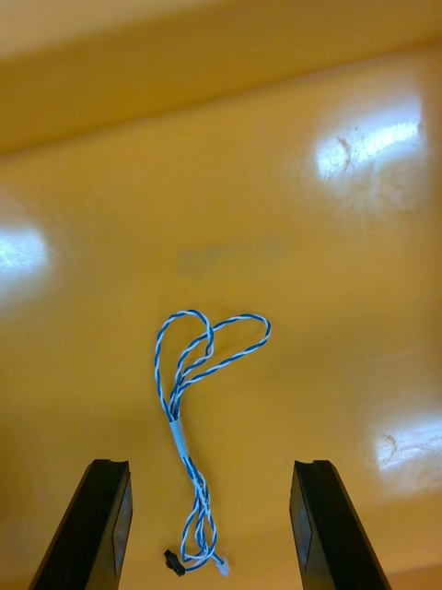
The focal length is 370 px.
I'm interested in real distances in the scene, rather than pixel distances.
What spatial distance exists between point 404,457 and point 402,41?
19.6 centimetres

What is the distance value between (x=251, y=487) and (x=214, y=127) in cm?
18.1

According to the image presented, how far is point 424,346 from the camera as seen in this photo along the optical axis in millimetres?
180

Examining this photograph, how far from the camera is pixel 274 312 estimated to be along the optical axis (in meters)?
0.175

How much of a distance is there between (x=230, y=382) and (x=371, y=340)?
0.238 feet

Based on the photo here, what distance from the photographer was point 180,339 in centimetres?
17.7

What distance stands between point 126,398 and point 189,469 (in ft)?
0.162

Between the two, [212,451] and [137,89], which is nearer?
[137,89]

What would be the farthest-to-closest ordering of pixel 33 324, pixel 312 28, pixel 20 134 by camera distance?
1. pixel 33 324
2. pixel 20 134
3. pixel 312 28

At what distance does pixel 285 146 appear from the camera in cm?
16.0

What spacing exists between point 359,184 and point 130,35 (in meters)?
0.113

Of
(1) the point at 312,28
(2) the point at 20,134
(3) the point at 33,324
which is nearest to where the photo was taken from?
(1) the point at 312,28

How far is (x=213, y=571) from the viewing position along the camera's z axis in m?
0.205

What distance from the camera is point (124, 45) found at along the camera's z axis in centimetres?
10.1

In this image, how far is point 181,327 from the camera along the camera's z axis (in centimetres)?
17.6

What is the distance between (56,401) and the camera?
18.3 centimetres

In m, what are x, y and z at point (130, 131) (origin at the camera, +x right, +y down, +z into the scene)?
(-0.036, -0.071, 0.157)

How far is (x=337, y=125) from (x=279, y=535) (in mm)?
213

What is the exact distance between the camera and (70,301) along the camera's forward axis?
6.79 inches

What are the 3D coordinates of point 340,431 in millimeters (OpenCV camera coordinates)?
(66, 72, 189)

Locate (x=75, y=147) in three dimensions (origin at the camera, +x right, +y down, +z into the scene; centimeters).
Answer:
(-6.0, -6.4, 15.8)

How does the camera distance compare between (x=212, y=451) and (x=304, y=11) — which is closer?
(x=304, y=11)
